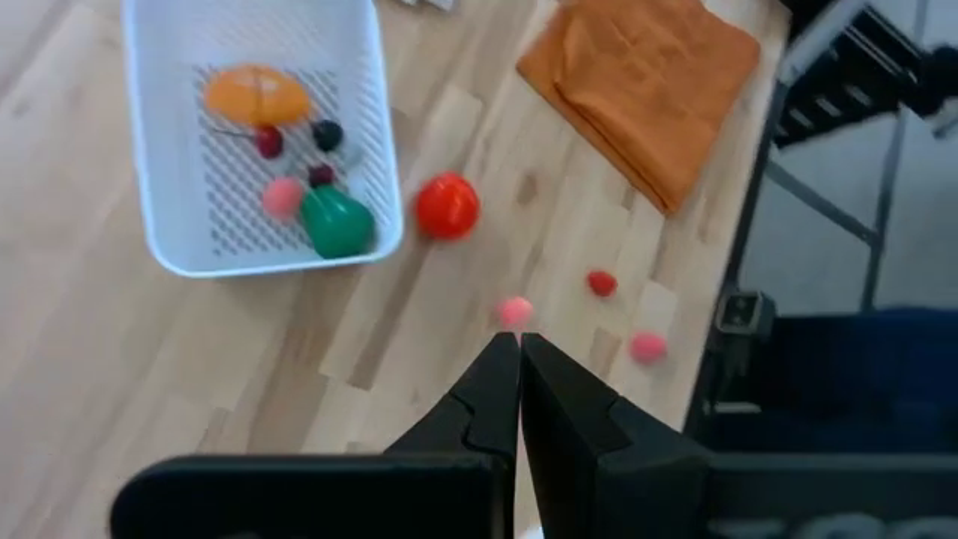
Starting at the red ball at (446, 201) in the picture, which direction, right or left, leads horizontally to the small pink ball at (285, 193)? left
If the robot was trying to centre the small pink ball at (285, 193), did its aim overshoot to the right? yes
